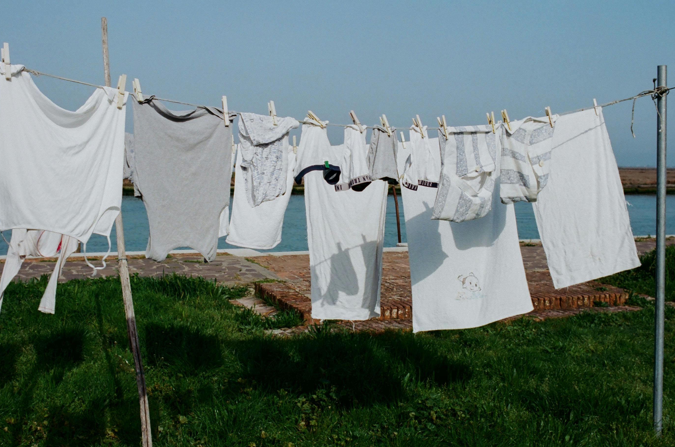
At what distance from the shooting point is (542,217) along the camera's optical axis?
11.9 feet

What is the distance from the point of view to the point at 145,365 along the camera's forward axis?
14.8 feet

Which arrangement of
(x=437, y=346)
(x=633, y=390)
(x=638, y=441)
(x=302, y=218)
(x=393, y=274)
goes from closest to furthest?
(x=638, y=441), (x=633, y=390), (x=437, y=346), (x=393, y=274), (x=302, y=218)

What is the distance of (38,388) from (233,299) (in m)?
3.02

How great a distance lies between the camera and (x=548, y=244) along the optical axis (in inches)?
143

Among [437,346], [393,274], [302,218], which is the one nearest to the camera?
[437,346]

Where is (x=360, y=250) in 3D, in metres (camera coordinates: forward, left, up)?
(4.01, -0.16, -0.18)

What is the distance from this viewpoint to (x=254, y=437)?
3.52 meters

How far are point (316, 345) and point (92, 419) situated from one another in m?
1.65

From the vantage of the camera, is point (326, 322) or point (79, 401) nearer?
point (79, 401)

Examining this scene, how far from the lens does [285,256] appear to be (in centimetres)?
1064

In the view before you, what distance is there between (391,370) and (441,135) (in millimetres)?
1815

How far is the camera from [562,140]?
11.7ft

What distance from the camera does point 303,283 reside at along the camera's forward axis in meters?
7.83

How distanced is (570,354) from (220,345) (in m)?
2.91

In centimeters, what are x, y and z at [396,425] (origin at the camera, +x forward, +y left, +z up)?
(375, -37, -128)

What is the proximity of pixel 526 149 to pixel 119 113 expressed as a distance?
2.13 metres

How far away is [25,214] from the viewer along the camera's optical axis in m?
2.46

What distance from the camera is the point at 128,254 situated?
9.86 metres

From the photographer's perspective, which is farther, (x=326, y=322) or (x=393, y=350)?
(x=326, y=322)

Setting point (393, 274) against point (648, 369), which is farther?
point (393, 274)

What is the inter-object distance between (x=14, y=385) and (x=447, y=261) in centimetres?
316

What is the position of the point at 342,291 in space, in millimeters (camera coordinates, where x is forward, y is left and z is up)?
(4099, -37, -471)
